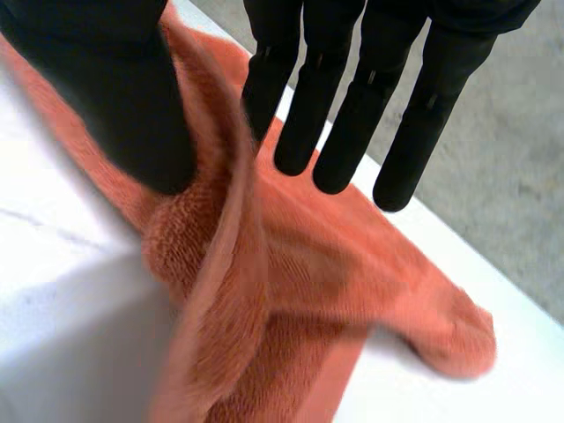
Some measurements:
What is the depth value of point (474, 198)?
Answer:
51.0 cm.
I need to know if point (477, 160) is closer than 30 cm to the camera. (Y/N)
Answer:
N.
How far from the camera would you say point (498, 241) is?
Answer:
50.5 cm.
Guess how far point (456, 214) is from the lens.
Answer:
52.6 cm.
